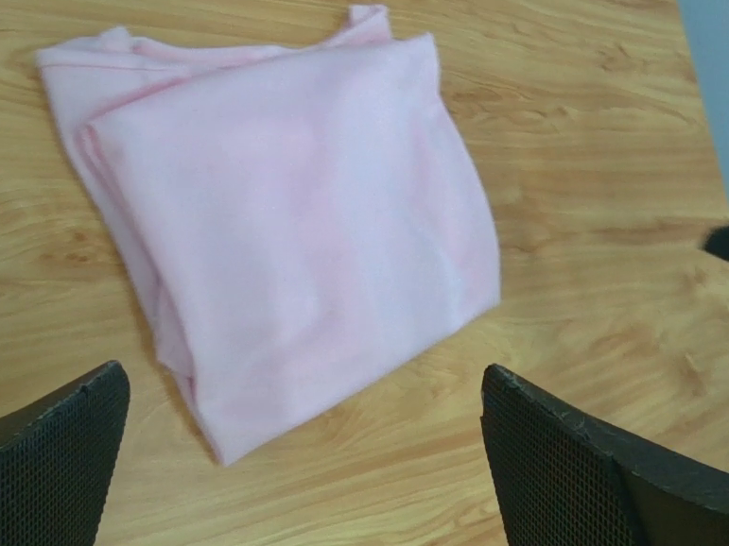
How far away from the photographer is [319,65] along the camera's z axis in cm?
37.2

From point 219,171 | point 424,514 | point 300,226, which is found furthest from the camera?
point 424,514

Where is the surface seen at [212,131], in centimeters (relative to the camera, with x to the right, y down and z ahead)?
(-8.2, -7.5, 32.5)

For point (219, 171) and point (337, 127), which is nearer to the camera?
point (219, 171)

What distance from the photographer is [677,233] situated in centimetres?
63.7

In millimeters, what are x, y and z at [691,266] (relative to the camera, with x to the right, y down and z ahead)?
(322, -5, 639)

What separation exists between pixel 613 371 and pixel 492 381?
16.96 inches

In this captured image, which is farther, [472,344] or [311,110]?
[472,344]

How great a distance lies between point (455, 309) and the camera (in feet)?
1.344

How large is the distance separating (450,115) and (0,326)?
0.344m

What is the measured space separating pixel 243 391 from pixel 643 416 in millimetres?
386

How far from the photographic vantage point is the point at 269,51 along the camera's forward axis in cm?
37.5

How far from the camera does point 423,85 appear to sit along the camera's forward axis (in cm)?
41.9

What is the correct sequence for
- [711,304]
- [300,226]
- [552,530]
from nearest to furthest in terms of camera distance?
[552,530] < [300,226] < [711,304]

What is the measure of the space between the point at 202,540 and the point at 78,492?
8.56 inches

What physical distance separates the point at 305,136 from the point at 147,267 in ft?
0.391

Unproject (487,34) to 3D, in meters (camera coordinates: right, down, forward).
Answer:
(0.099, -0.196, 0.525)

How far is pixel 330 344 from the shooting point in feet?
1.111

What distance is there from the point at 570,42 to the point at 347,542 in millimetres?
485

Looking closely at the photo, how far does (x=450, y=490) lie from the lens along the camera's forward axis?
403 mm

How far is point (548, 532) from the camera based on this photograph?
108 mm

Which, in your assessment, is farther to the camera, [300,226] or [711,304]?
[711,304]

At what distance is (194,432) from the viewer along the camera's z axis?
31.1 centimetres
